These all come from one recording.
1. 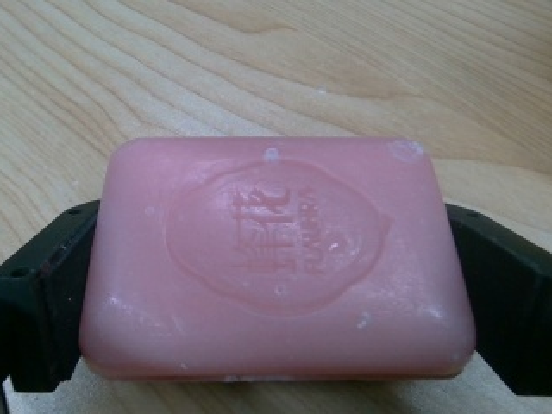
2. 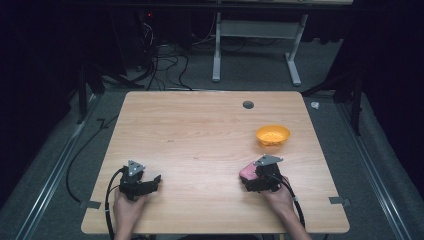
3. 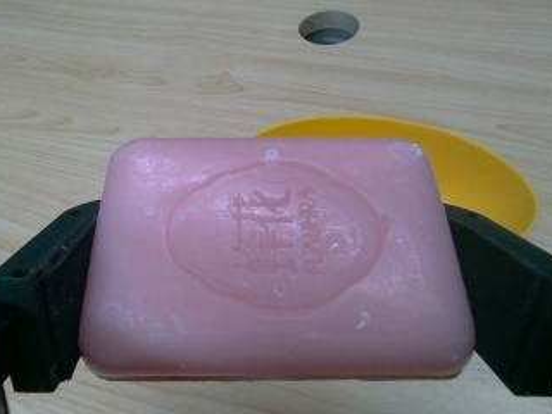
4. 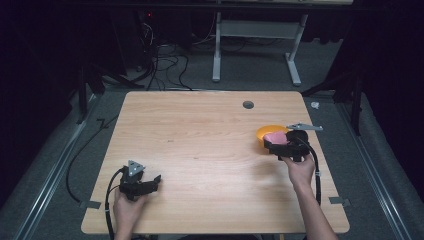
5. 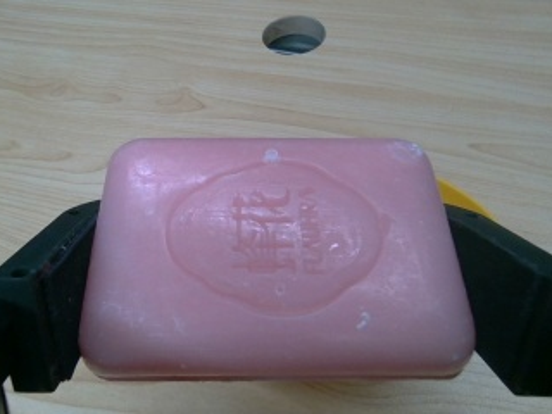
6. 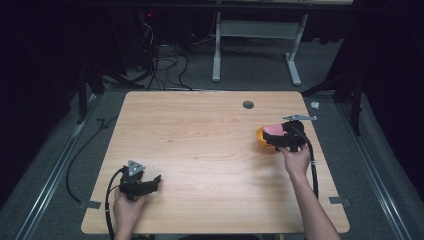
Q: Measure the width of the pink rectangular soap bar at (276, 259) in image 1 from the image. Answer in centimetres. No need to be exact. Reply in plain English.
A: It's about 5 cm across.
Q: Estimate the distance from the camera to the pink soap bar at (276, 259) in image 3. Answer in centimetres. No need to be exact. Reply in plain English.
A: Somewhere near 7 cm.
